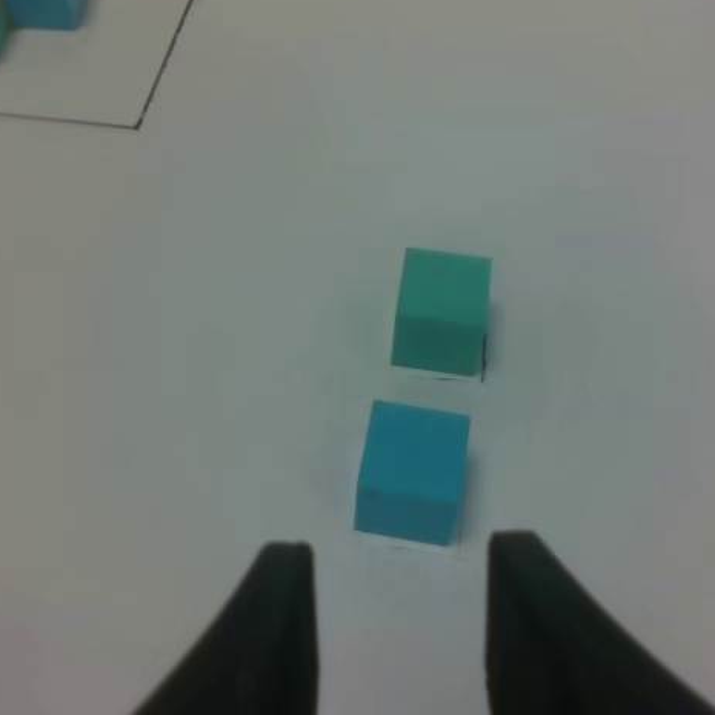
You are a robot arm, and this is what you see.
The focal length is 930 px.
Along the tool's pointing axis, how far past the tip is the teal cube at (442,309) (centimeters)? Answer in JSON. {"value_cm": 28.8}
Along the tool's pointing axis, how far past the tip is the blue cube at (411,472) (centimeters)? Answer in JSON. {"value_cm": 21.6}
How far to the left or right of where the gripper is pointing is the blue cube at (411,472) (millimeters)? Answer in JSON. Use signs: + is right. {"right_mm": 23}
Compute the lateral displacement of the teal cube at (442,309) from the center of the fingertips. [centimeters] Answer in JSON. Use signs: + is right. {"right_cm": 4.2}
